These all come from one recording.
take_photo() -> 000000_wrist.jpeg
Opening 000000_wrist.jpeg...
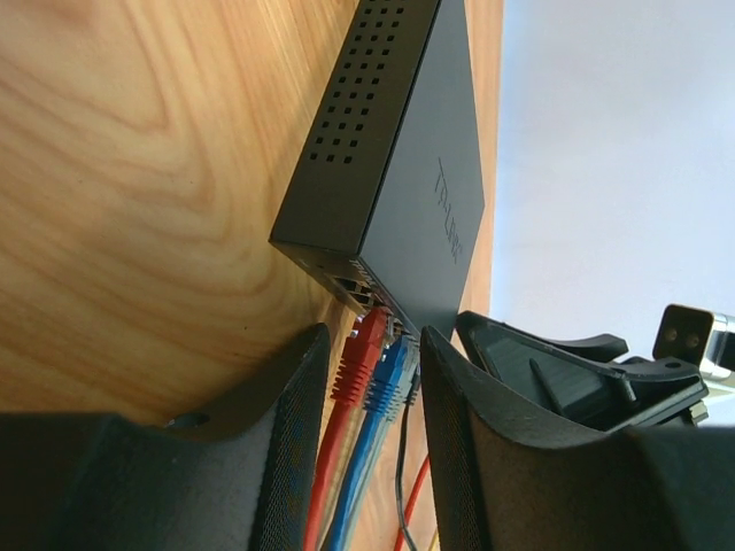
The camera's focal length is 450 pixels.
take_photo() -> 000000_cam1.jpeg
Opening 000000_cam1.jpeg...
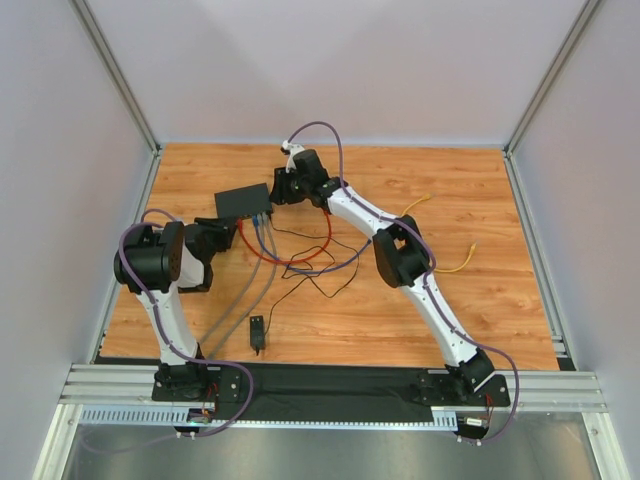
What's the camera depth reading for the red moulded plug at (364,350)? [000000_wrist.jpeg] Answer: 15.0 cm
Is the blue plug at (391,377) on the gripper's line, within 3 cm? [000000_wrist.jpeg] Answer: no
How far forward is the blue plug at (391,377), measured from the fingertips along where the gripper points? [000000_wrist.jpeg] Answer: 1.0 cm
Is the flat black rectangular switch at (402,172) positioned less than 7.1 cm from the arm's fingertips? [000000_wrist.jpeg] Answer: yes
